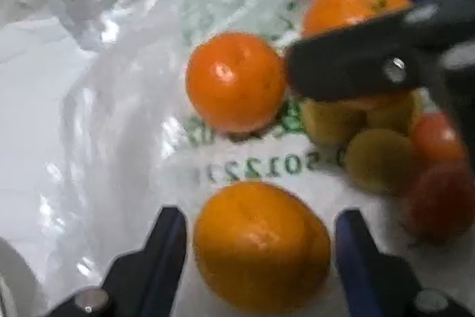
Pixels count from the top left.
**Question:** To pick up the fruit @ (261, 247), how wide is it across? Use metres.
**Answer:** 0.040 m

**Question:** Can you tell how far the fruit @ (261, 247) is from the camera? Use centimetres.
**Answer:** 10.9 cm

